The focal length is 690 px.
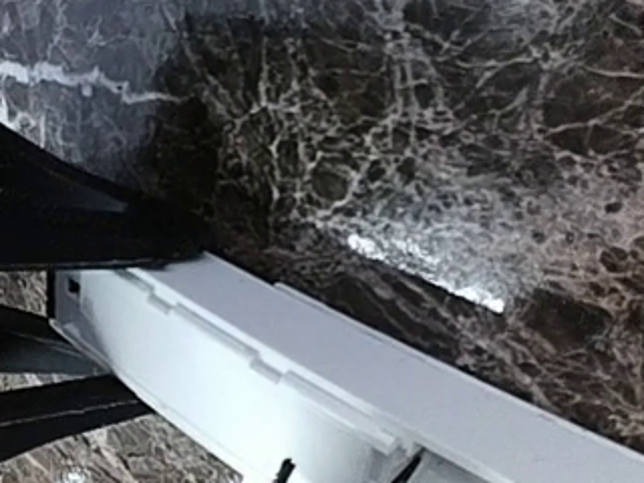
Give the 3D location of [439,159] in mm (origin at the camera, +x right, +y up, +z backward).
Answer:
(19, 13, -107)

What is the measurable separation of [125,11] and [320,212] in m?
0.068

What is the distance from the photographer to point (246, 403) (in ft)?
0.368

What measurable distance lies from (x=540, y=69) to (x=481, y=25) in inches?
0.44

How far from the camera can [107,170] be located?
16.4 cm

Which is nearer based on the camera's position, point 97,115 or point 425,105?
point 425,105

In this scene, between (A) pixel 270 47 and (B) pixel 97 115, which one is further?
(B) pixel 97 115

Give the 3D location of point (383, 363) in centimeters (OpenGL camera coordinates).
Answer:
(1.0, -2.0, -11.1)

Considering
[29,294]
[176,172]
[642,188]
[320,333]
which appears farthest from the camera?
[29,294]

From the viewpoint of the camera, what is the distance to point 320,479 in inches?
4.11

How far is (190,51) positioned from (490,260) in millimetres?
74

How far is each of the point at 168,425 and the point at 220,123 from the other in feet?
0.271

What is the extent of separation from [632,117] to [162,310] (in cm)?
8.5

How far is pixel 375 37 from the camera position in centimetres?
10.9

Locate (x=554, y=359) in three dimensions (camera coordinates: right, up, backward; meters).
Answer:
(0.036, -0.019, -0.102)

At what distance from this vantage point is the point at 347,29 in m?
0.112

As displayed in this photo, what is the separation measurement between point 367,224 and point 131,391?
6.2 cm

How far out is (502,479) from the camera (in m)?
0.089

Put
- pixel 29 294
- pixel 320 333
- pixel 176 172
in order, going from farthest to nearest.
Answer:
pixel 29 294 > pixel 176 172 > pixel 320 333

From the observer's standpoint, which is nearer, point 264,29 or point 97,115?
point 264,29

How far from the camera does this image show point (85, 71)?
161mm

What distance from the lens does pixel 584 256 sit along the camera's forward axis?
0.096 meters

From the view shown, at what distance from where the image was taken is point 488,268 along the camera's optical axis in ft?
0.347
